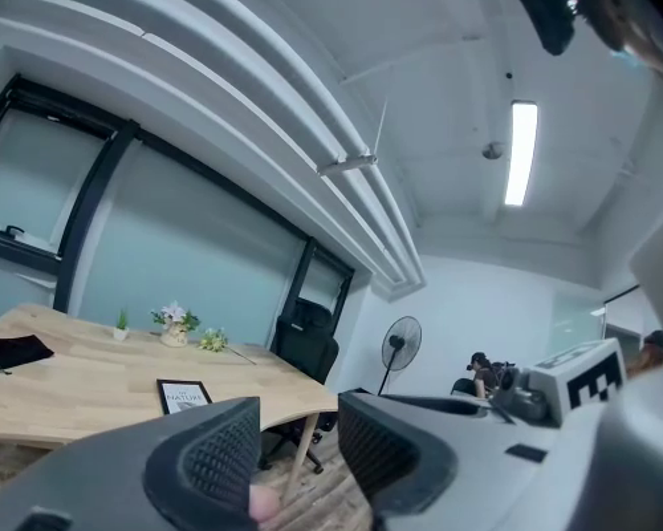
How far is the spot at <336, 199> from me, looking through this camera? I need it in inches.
64.4 inches, roughly.

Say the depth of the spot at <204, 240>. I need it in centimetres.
The spot at <204, 240> sits about 122.4 centimetres away.

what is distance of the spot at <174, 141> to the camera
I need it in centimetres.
It's roughly 88.7 centimetres from the lens.

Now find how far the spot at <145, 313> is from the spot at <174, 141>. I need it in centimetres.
109.4 centimetres or so.

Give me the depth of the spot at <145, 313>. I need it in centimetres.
The camera is 90.3 centimetres from the spot at <145, 313>.

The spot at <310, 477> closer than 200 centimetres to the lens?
Yes

